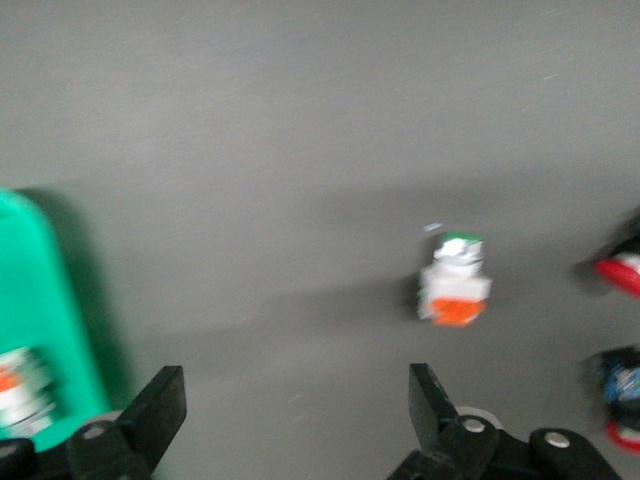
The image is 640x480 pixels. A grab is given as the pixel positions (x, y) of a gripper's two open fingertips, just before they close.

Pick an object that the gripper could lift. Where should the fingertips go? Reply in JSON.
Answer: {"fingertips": [[411, 268], [494, 279]]}

